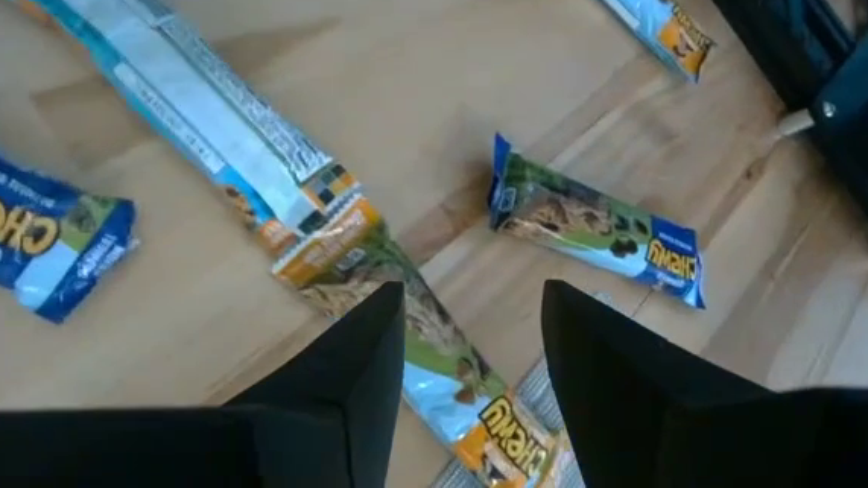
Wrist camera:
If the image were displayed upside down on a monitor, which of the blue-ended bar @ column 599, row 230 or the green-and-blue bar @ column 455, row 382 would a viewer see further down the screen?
the blue-ended bar
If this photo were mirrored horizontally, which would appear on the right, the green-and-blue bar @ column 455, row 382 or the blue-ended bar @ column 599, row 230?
the green-and-blue bar
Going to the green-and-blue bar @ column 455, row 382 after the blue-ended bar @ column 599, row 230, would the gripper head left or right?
left
